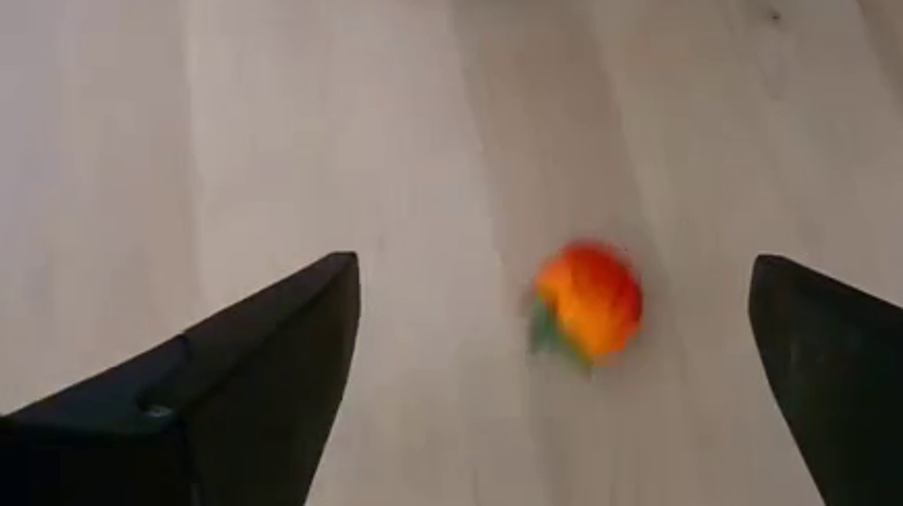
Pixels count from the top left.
> Hey, is the small orange-red toy fruit at x=588, y=299 within 0.1 metres of your fingertips right now? Answer in JSON.
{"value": true}
